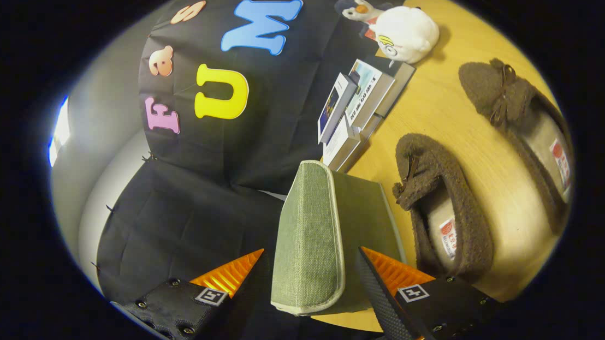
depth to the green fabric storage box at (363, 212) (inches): 10.1
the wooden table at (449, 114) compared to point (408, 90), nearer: wooden table at (449, 114)
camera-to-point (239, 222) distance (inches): 35.3
